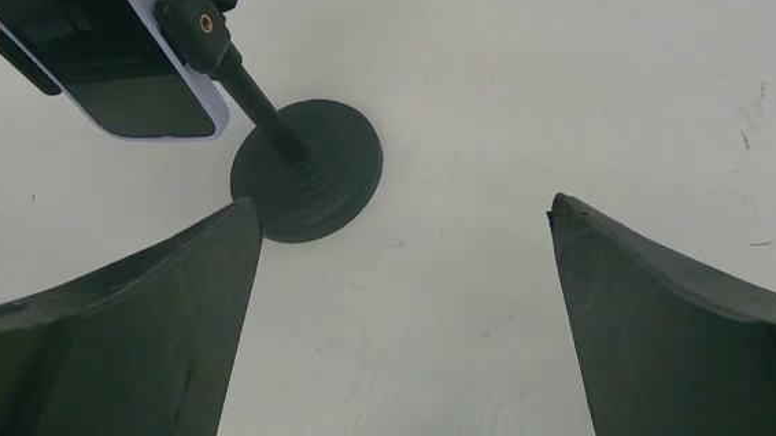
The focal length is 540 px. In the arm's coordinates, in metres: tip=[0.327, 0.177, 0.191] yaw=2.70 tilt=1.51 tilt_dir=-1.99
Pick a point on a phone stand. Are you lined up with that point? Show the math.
Phone stand: at (307, 166)
Going straight down, the gripper lands at: (485, 365)
Gap right in the picture ≈ -0.110 m
Gap up in the picture ≈ 0.132 m
Picture right, in the arm's axes = (cos(yaw), sin(yaw)) = (cos(2.70), sin(2.70)) = (-0.904, 0.427)
Picture up, in the arm's axes = (-sin(yaw), cos(yaw)) = (-0.427, -0.904)
Move = gap right · picture right + gap up · picture up = -0.110 · (-0.904, 0.427) + 0.132 · (-0.427, -0.904) = (0.043, -0.166) m
New position = tip + move = (0.327, 0.177) + (0.043, -0.166) = (0.370, 0.011) m
Length of the move = √(0.043² + (-0.166)²) = 0.171 m
Lined up (within 0.02 m)? 0.171 ≥ 0.02, so no
